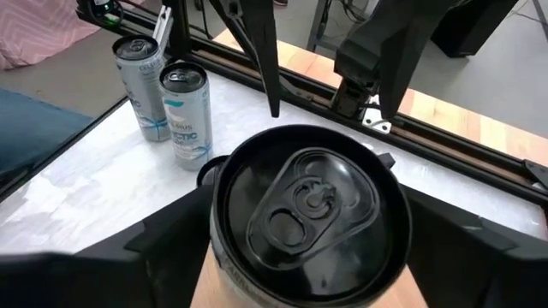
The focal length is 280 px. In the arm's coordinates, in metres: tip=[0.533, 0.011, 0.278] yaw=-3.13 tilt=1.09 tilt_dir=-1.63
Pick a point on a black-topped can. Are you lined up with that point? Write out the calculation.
Black-topped can: pixel (311, 215)
Spot straight below the gripper: (299, 200)
Gap right in the picture ≈ -0.002 m
Gap up in the picture ≈ -0.017 m
Picture right, in the arm's axes = (cos(yaw), sin(yaw)) = (cos(-3.13), sin(-3.13)) = (-1.000, -0.012)
Picture up, in the arm's axes = (-sin(yaw), cos(yaw)) = (0.012, -1.000)
Move = gap right · picture right + gap up · picture up = -0.002 · (-1.000, -0.012) + (-0.017) · (0.012, -1.000) = (0.002, 0.017) m
Goal = tip + move = (0.533, 0.011) + (0.002, 0.017) = (0.535, 0.028) m
Length of the move = √(0.002² + 0.017²) = 0.017 m
Lined up (within 0.02 m)? 0.017 < 0.02, so yes
